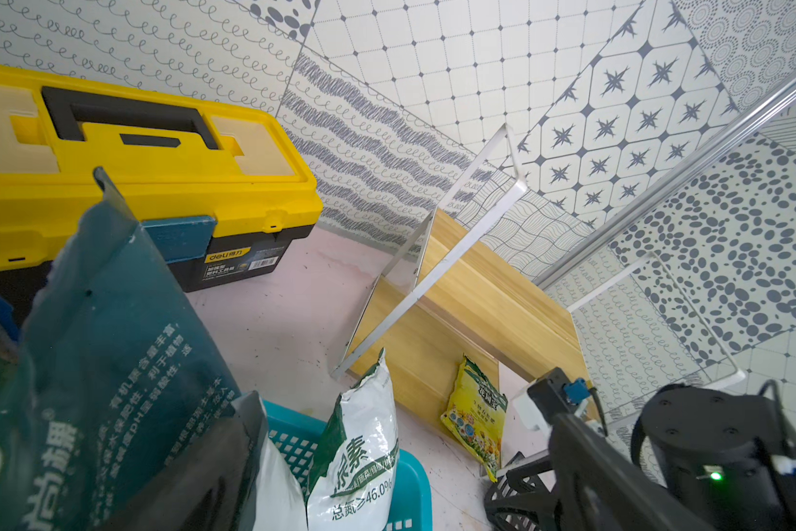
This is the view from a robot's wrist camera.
Measure the sideways offset of the white bag at 353,467 from the jaws. (in centimetres) Format: JSON Count right as positive.

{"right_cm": -3.6}

How far forward of the tool tip is the teal basket at 295,431, along the tool axis, in centimetres? Format: JSON

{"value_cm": 13.8}

How far is the white bag at 353,467 from where the picture was taken, in centimetres? Format: JSON

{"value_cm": 26.5}

How far does the teal basket at 295,431 sit to either side of the jaws, in centimetres? Format: JSON Use signs: + is right.

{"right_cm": -9.6}

